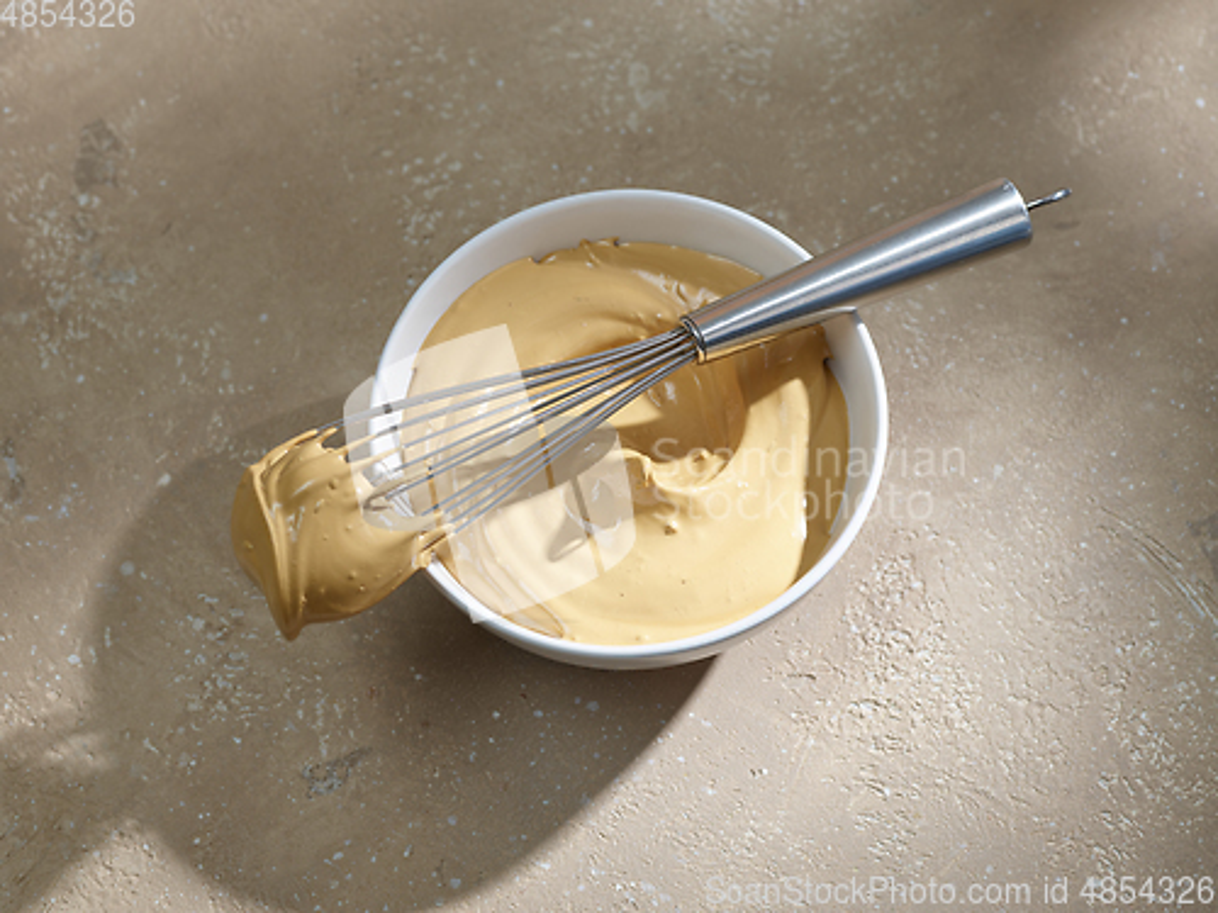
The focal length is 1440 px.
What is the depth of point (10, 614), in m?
0.470
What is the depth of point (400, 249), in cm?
49.3
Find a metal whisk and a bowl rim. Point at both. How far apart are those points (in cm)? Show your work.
Metal whisk: pixel (654, 361), depth ≈ 40.7 cm
Bowl rim: pixel (707, 636), depth ≈ 39.2 cm
Gap in the image plane ≈ 7.7 cm
Depth gap = 40.7 - 39.2 = 1.5 cm
Distance = √(gap in the image plane² + depth gap²) = √(7.7² + 1.5²) = 7.8 cm
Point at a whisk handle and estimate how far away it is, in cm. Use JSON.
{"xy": [868, 271], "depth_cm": 40.2}
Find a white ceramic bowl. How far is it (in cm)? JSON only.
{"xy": [690, 234], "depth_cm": 43.8}
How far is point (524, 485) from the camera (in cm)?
41.8
